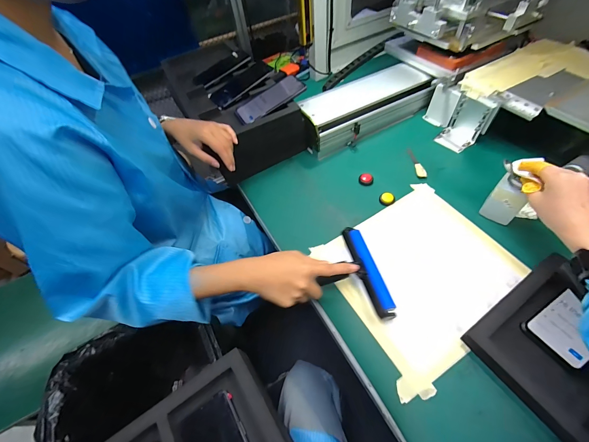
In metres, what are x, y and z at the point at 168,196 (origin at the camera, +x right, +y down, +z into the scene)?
(-0.219, -0.042, 0.461)

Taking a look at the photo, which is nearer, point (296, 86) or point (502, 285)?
point (502, 285)

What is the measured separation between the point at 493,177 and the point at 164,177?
63.8 centimetres

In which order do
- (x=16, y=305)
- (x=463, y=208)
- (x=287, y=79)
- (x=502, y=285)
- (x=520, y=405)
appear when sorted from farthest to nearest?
1. (x=16, y=305)
2. (x=287, y=79)
3. (x=463, y=208)
4. (x=502, y=285)
5. (x=520, y=405)

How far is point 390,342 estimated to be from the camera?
1.341 feet

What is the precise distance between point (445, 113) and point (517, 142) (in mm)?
172

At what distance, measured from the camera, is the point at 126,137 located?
418 millimetres

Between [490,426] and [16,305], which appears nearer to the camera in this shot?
[490,426]

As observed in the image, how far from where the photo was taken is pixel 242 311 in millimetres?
696

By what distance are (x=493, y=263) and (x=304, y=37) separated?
718 mm

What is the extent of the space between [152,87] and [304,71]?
0.606 meters

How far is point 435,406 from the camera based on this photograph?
1.172 feet

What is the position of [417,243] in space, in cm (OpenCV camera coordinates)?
(23.5, 4.2, 50.9)

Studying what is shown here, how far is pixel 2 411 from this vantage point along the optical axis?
651mm

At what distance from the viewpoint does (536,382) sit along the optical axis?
1.127 ft

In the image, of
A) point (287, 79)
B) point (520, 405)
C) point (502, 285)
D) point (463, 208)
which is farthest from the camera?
point (287, 79)

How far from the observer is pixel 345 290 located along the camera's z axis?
462 mm

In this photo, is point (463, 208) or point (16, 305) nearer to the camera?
point (463, 208)

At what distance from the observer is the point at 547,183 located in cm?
37.7

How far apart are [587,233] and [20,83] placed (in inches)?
26.59

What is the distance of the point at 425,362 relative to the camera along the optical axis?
0.388 metres

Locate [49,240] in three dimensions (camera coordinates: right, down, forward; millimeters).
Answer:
(-290, 23, 316)

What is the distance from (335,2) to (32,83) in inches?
30.54
